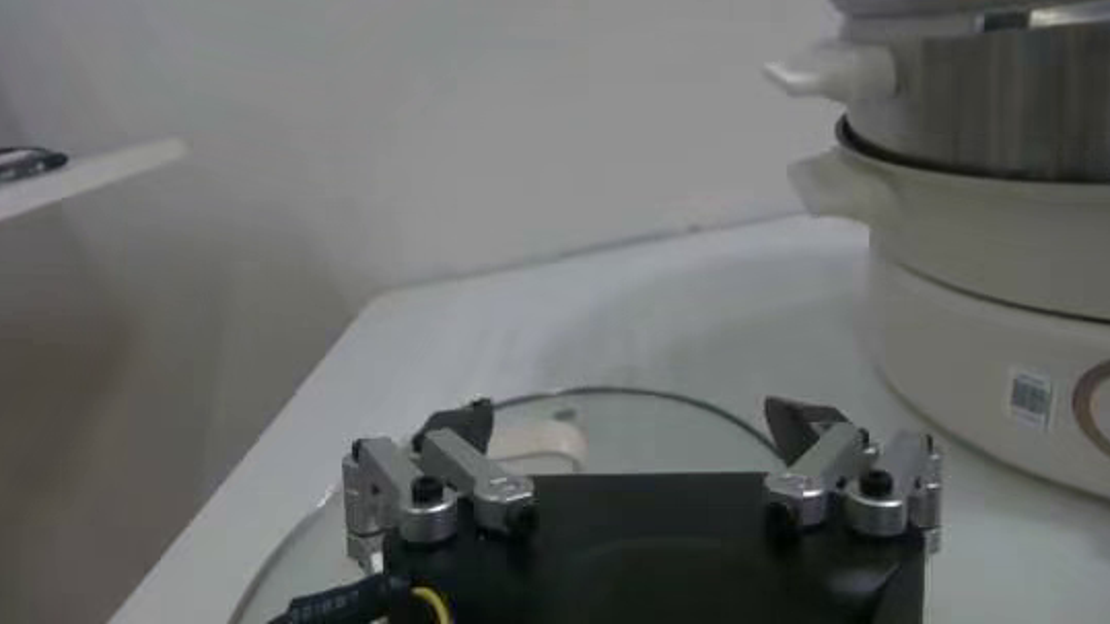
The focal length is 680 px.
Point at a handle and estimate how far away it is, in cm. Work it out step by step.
Position in the image: (843, 190)
Edges: (826, 215), (856, 163)
Apparent span = sqrt((856 - 826)**2 + (215 - 163)**2) = 60 px
Real span ~ 3.0 cm
Depth = focal length * real span / apparent span = 680 * 3.0 / 60 = 34.0 cm
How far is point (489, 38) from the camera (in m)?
0.654
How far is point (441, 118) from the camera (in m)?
0.682
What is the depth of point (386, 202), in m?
0.714
